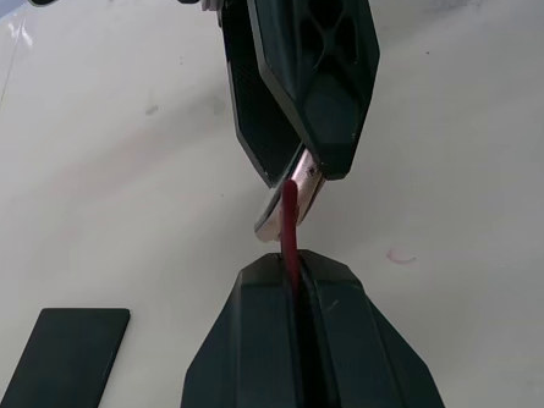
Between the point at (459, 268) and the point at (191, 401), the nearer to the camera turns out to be the point at (191, 401).
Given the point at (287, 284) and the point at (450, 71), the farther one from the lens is the point at (450, 71).
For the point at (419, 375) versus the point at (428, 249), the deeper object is the point at (428, 249).
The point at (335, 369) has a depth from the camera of 6.2 cm.
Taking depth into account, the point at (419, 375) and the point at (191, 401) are 3.1 cm apart.
